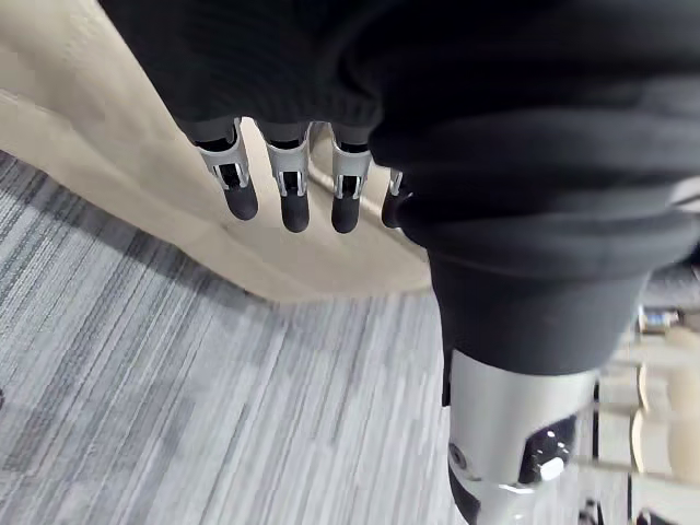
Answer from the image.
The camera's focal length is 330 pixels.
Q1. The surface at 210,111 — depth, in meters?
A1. Roughly 0.082 m.

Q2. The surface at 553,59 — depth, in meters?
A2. Roughly 0.040 m.

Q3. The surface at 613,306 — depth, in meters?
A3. Roughly 0.058 m.

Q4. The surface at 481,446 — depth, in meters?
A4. Roughly 0.078 m.

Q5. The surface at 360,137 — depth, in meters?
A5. Roughly 0.107 m.

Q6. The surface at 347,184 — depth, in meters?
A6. Roughly 0.151 m.

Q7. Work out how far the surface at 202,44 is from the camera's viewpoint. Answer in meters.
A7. Roughly 0.060 m.

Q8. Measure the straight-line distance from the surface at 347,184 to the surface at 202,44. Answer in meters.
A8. Roughly 0.094 m.

